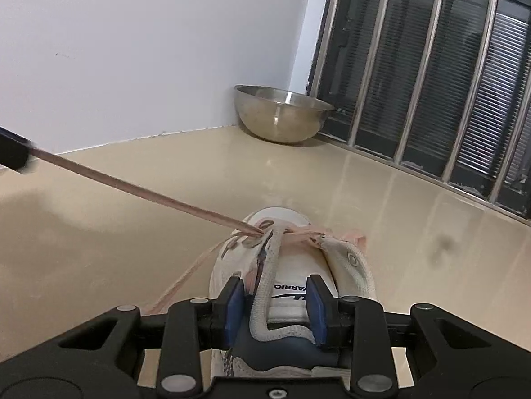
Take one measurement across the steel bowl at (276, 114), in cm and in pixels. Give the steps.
Real span ≈ 19.8 cm
Edge pixels: (236, 107), (322, 124)
Span in pixels = √((322 − 236)² + (124 − 107)²) = 88 px
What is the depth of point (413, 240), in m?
0.432
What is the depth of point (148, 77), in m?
0.555
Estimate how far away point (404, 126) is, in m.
0.755
